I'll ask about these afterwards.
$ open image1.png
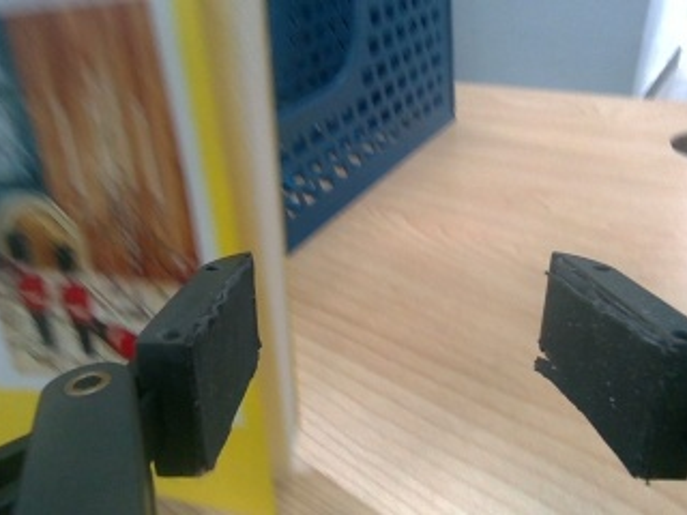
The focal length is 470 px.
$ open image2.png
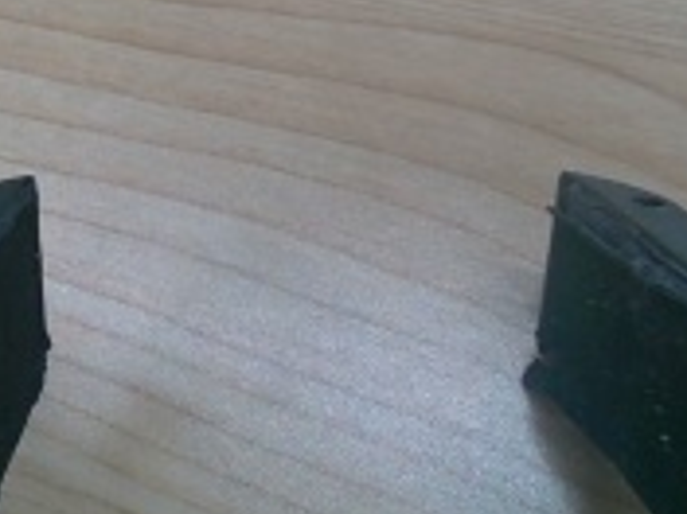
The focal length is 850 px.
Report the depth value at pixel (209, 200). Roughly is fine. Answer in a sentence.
The camera is separated from pixel (209, 200) by 5 inches.
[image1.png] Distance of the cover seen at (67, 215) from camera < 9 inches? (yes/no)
Yes.
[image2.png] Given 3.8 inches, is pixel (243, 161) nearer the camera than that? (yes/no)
No.
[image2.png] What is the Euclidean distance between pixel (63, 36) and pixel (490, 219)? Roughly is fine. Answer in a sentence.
The estimated distance from pixel (490, 219) to pixel (63, 36) is 3 inches.
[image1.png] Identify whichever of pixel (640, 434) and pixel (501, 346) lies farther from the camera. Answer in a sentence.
As for pixel (640, 434) and pixel (501, 346), the farther away is pixel (501, 346).
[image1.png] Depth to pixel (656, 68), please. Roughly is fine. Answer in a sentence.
Measured from the camera, pixel (656, 68) is 72 inches away.
